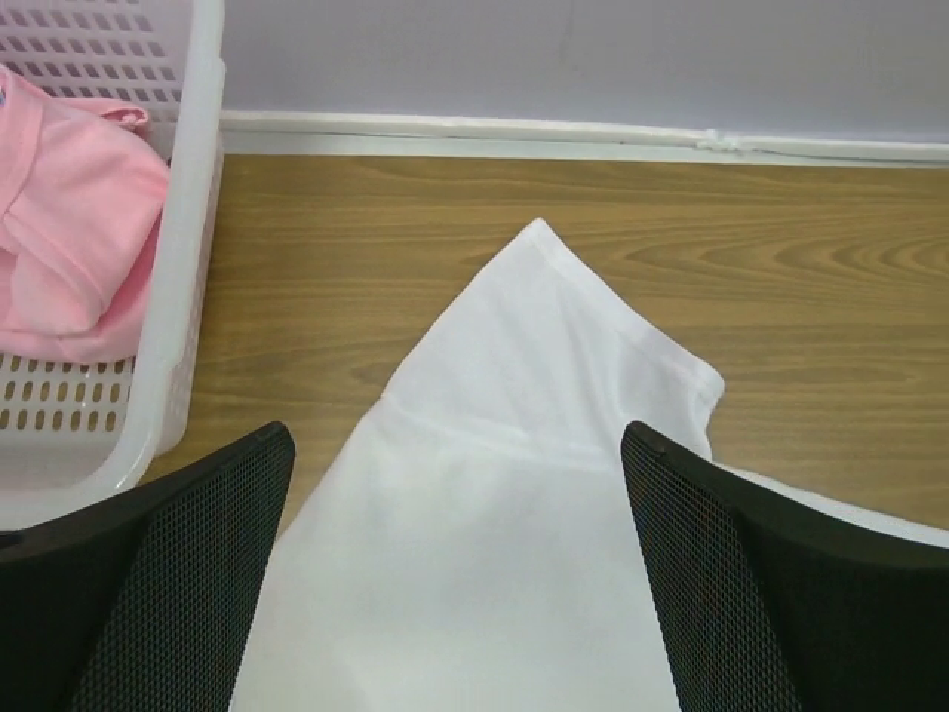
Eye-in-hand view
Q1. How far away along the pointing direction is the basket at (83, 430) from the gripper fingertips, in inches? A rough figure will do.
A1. 3 inches forward.

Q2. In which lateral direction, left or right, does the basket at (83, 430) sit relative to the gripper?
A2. left

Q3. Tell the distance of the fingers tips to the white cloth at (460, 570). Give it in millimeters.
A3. 176 millimeters from the fingertips.

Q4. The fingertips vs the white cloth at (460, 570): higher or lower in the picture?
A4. In the picture, the fingertips appear higher than the white cloth at (460, 570).

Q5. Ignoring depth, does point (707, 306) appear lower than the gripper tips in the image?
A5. No.

